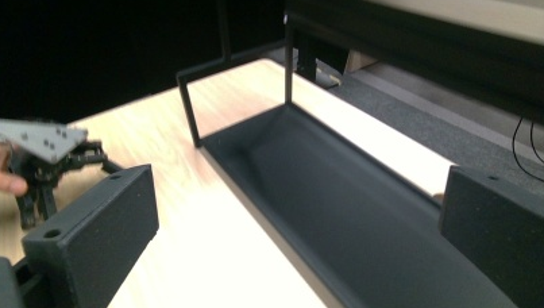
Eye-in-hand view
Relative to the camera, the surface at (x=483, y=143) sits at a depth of 158.4 centimetres.
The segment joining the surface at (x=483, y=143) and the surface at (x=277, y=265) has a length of 169.7 centimetres.
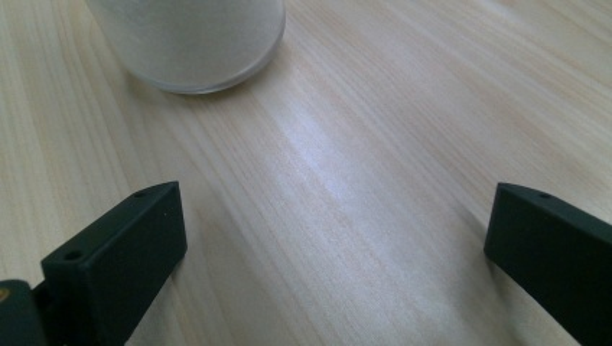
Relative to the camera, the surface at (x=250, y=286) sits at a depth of 13.0 centimetres.
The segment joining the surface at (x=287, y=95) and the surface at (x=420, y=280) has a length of 11.6 centimetres.
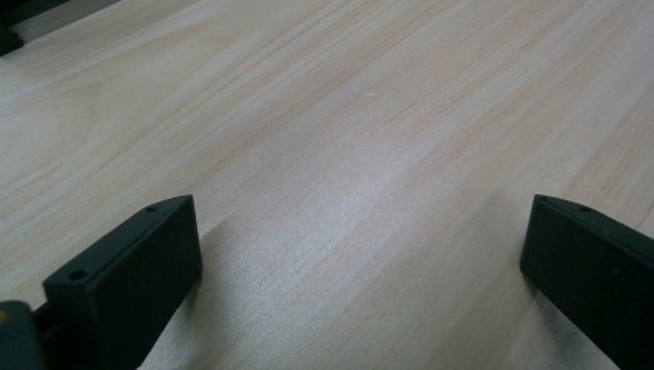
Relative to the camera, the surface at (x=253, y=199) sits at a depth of 15.7 centimetres.
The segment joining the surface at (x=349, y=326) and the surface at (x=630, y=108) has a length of 18.9 centimetres.
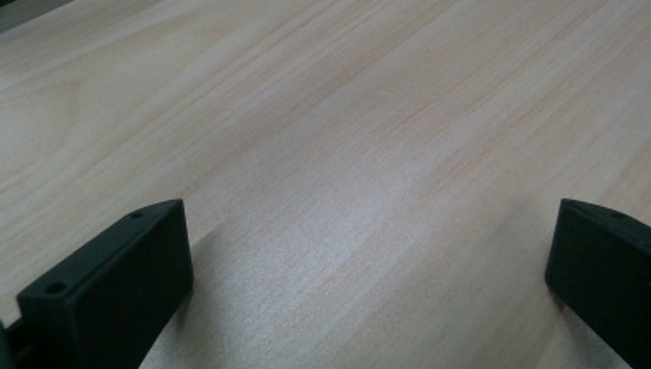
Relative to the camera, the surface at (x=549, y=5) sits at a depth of 21.6 centimetres.
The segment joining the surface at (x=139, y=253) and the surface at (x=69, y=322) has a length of 2.0 centimetres.
